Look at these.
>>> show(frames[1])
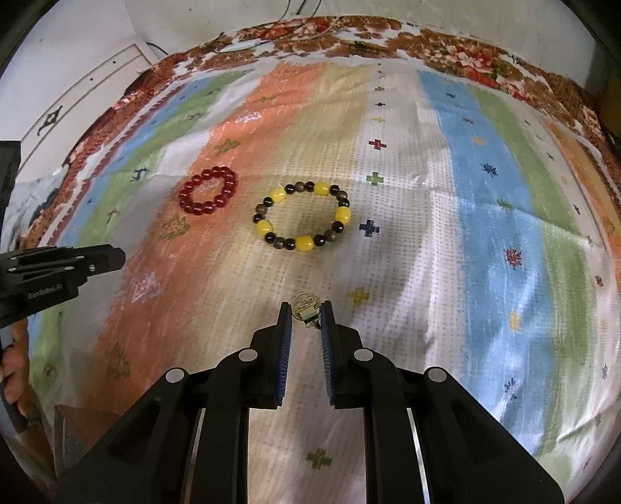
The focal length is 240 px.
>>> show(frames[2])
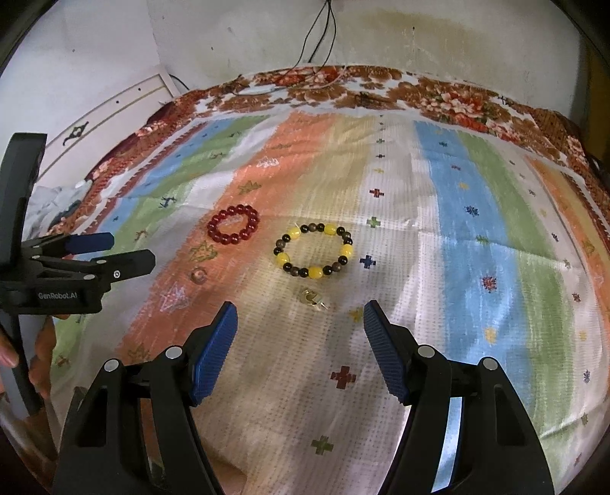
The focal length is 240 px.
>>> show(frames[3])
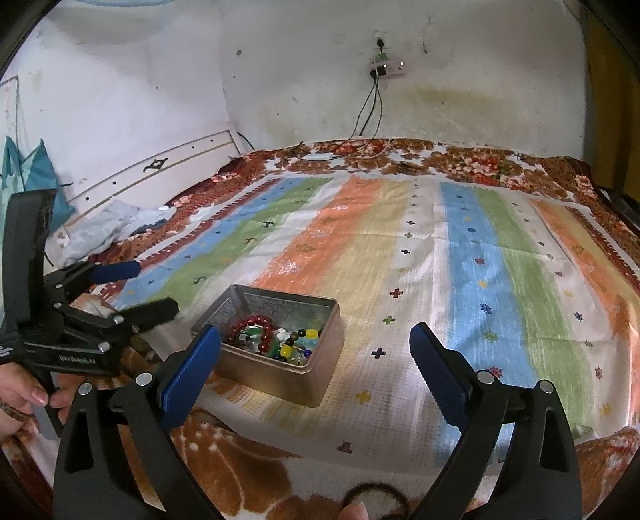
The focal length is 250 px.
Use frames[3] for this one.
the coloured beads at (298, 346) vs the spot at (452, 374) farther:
the coloured beads at (298, 346)
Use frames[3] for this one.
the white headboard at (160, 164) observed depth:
923 mm
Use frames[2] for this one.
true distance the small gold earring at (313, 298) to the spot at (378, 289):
62 mm
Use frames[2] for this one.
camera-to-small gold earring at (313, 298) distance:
214 mm
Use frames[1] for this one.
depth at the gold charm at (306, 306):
124 mm
